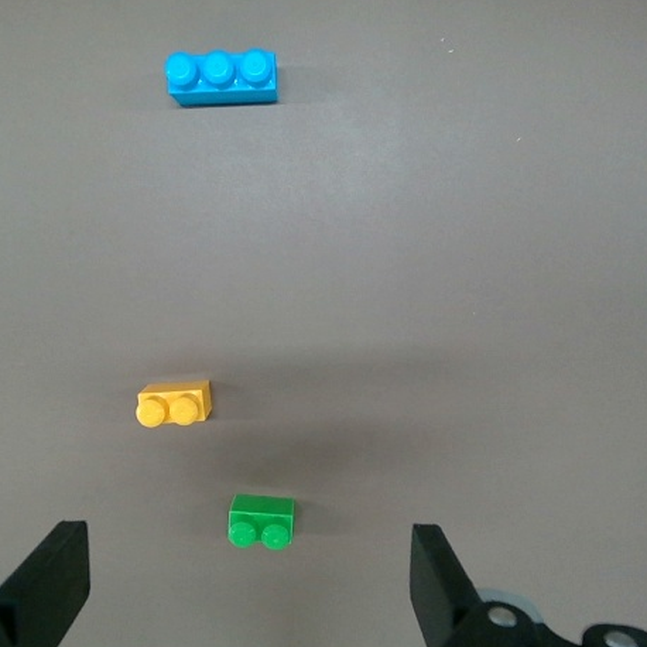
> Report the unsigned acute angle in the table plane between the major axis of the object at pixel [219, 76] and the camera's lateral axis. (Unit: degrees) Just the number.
0
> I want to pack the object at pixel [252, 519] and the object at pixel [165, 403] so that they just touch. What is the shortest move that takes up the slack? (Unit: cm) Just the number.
9
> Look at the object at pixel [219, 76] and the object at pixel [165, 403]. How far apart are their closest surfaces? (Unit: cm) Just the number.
26
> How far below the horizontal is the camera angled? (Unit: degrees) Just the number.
81
